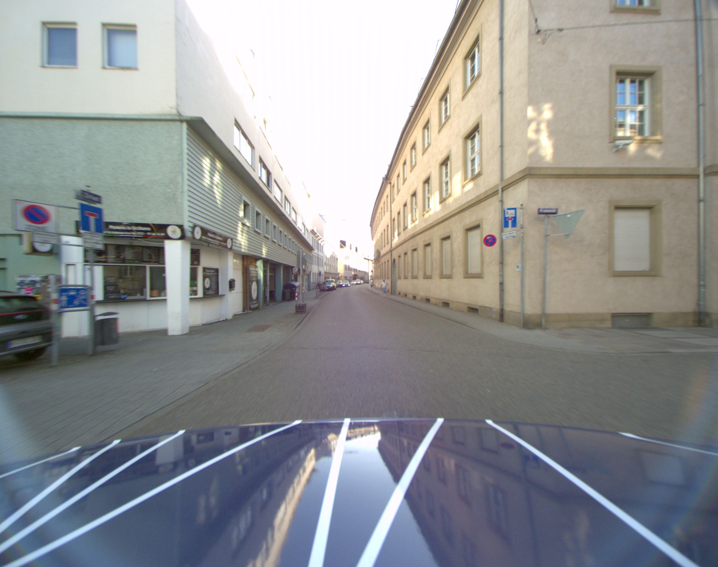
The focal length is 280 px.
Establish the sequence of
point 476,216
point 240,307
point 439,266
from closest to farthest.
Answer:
point 476,216 → point 240,307 → point 439,266

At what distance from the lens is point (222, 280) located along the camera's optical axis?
36.7 feet

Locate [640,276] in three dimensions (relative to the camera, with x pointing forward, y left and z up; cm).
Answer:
(902, -877, 24)

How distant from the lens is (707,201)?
896 cm

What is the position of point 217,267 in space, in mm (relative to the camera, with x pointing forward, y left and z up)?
(11058, 5844, 663)

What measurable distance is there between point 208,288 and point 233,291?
1.16 meters

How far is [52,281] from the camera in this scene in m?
7.27

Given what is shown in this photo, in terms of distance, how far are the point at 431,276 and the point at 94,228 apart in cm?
1532

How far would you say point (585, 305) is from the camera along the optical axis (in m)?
8.87

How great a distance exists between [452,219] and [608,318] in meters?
7.42

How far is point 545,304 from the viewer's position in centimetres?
856

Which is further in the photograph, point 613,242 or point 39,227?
point 613,242

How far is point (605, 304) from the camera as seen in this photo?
894 centimetres

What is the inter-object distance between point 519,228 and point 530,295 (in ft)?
7.17

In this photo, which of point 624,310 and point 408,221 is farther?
point 408,221

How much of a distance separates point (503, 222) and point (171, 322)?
10200mm

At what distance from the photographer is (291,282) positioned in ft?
79.0

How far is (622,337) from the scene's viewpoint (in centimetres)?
847

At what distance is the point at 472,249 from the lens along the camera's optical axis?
1251 cm

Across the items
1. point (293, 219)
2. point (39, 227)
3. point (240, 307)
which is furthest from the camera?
point (293, 219)

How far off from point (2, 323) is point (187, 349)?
3152mm

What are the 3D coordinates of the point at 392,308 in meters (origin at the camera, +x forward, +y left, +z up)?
(17.00, -1.96, -1.52)

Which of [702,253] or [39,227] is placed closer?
[39,227]
